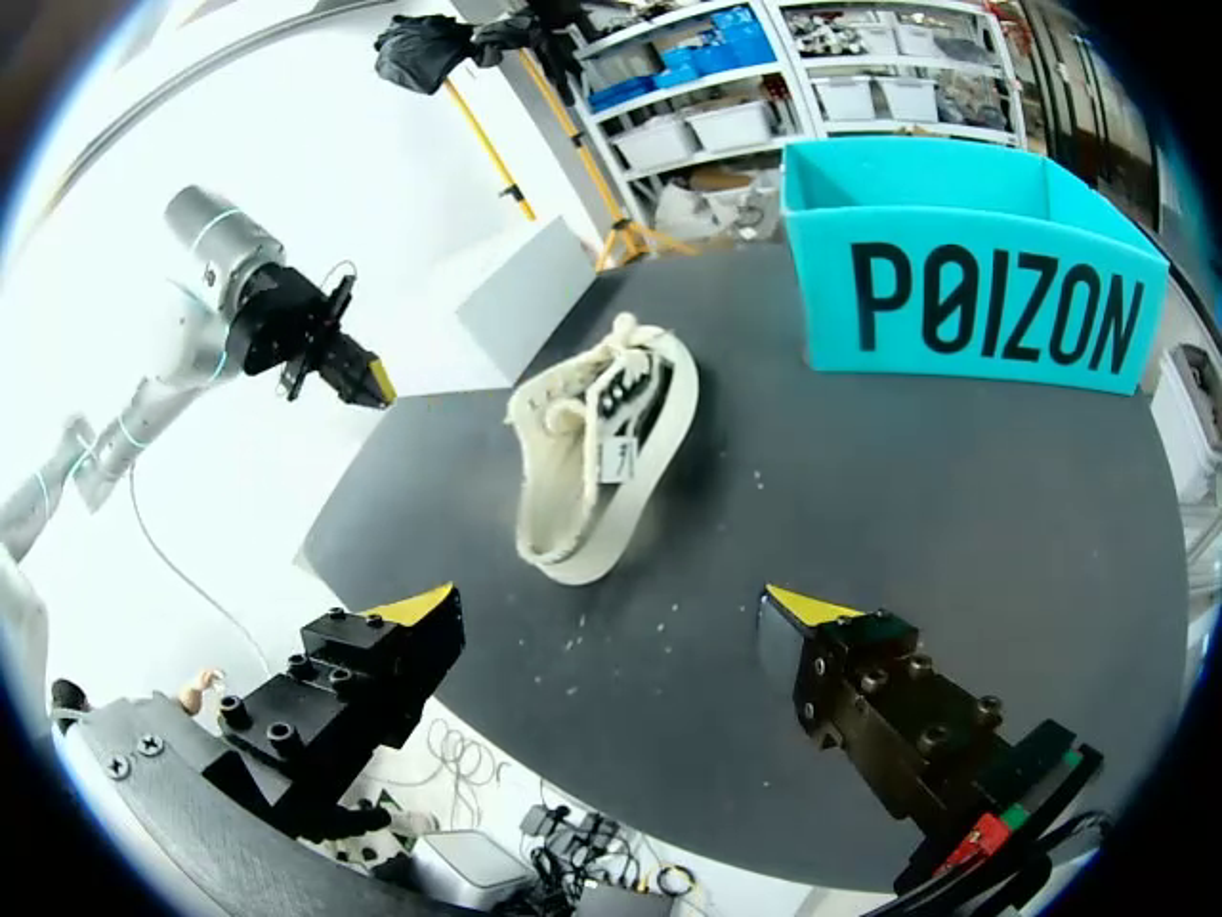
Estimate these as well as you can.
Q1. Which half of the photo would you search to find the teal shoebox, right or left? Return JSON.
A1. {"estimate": "right"}

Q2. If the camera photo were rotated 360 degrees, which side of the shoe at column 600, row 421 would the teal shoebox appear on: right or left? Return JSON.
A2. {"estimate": "right"}

